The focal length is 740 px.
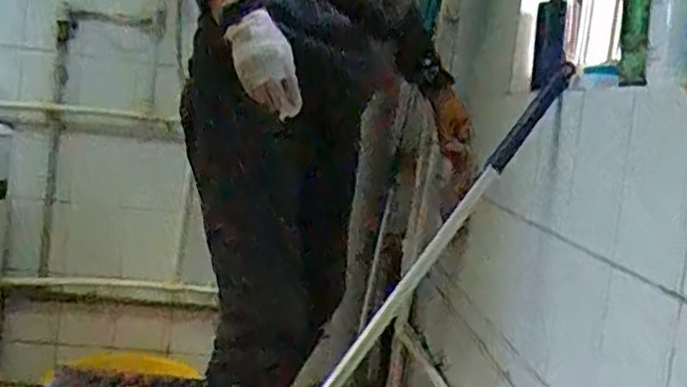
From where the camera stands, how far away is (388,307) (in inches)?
39.19

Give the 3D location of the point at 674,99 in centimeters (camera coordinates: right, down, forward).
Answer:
(35.0, -9.9, 76.6)

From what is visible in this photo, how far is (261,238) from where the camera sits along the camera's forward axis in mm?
1381

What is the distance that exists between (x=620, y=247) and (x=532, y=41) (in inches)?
22.69

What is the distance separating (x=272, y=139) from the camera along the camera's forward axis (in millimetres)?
1245

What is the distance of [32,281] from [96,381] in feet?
2.016

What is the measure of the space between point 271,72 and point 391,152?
0.686 m

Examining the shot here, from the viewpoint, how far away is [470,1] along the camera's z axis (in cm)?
186.2

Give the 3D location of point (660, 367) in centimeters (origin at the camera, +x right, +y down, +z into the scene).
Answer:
(32.3, 17.7, 74.4)

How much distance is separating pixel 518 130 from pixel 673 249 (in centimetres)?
36.8

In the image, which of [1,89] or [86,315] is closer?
[1,89]

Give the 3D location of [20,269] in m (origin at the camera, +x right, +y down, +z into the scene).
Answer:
(-0.804, 0.188, 1.884)

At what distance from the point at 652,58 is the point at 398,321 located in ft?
3.486

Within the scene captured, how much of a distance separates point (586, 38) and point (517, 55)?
124 mm

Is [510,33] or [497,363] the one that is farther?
[510,33]

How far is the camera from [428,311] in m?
1.685

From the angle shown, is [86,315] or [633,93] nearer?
[633,93]

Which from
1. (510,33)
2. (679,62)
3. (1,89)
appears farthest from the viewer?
(1,89)

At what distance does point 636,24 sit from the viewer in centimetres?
87.6

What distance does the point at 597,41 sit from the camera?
4.282 feet

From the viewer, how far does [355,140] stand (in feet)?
4.909

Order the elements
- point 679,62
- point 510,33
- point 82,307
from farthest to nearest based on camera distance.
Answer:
point 82,307, point 510,33, point 679,62

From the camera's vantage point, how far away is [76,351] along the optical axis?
81.02 inches
